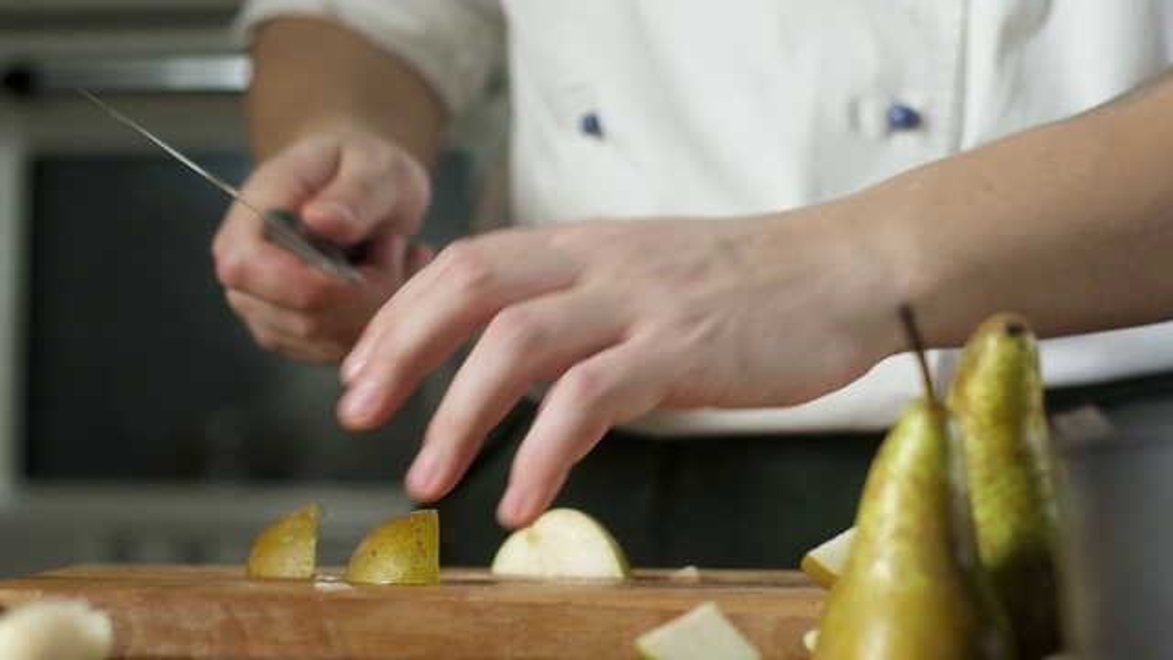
(1) Please tell me the depth of the small white fruit piece @ <561, 549> as seen from the camera. In inches, please. Leave out the unit.
Solution: 36.6
(2) Work out how far the yellow pear @ <400, 552> is from the camera's viewpoint. In inches, please. Leave out the unit.
Solution: 34.6
